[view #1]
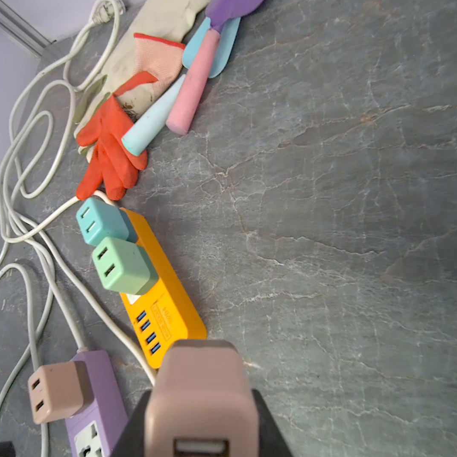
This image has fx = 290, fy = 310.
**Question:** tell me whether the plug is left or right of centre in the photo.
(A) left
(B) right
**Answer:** A

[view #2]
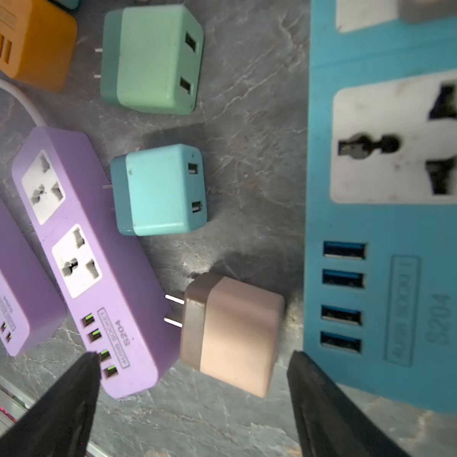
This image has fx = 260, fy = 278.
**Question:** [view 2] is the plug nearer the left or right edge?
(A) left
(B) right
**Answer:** A

